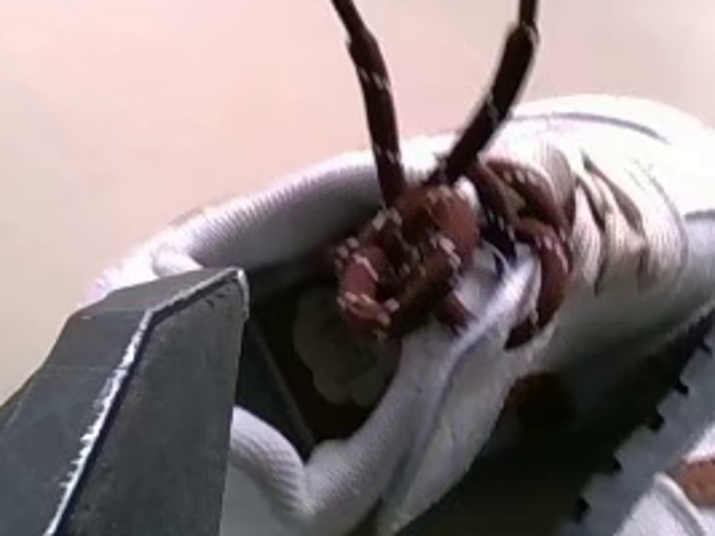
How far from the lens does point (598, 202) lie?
16.0 centimetres

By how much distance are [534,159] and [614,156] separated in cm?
1.6

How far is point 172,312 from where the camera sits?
3.36 inches

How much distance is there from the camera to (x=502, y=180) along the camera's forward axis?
15.4 centimetres

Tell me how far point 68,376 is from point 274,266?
0.086 m

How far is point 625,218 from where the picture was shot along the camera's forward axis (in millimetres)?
161

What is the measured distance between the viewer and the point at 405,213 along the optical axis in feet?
0.488

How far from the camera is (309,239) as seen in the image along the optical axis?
0.158 metres

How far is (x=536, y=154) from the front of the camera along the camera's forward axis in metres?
0.159

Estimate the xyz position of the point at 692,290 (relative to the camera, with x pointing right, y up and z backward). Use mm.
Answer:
(55, -4, -169)

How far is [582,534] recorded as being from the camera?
0.483 ft

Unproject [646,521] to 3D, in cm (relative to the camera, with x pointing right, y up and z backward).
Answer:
(4.2, -3.6, -14.8)

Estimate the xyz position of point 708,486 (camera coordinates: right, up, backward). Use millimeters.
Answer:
(52, -32, -151)

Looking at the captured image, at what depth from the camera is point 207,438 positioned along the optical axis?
8.9 cm
